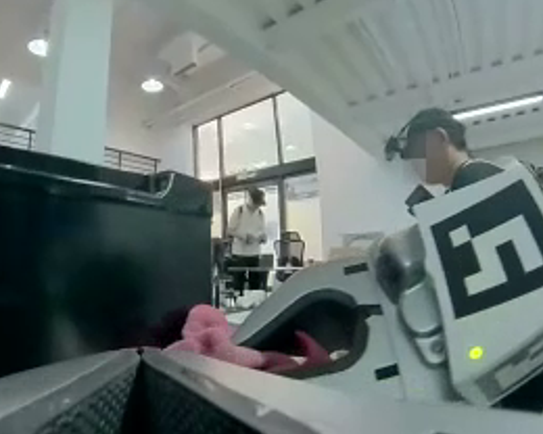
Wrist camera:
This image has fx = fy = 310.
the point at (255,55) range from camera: 2.42 meters.
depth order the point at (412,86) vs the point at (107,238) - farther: The point at (412,86).
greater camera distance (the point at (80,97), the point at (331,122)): The point at (331,122).
